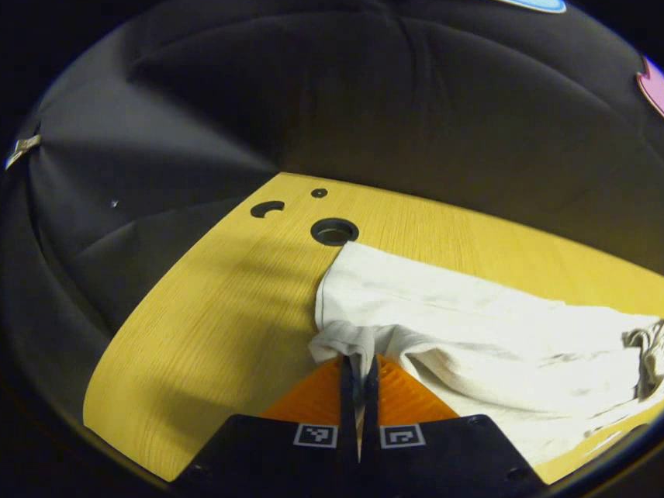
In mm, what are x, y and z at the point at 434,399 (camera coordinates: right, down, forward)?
(40, 72, 79)

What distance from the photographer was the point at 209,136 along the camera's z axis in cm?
31.3

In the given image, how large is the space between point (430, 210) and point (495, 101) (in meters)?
0.193

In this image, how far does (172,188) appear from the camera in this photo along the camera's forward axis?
34.3 centimetres

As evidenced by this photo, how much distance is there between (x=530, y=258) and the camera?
25.1cm

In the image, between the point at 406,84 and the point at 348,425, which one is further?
the point at 406,84

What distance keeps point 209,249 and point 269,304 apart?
0.372 ft

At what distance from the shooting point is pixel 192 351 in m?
0.162

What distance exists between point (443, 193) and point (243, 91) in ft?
1.039

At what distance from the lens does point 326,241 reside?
0.271 metres

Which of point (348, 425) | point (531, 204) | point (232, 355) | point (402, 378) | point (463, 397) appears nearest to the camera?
point (348, 425)

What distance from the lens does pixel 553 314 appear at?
0.566 feet

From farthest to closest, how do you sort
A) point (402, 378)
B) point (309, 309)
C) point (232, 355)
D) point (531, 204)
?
point (531, 204)
point (309, 309)
point (232, 355)
point (402, 378)

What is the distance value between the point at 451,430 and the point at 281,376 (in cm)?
13.3

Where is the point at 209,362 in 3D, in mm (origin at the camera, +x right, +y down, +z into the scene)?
(-98, 98, 157)

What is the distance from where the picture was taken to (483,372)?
12.7cm

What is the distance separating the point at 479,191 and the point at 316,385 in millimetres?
327

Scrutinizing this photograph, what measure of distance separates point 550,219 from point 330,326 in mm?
364

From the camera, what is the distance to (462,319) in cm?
18.3

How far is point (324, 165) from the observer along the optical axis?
346 millimetres

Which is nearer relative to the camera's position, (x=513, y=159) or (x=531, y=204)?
(x=513, y=159)

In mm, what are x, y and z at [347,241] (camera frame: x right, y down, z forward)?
(17, -9, 263)
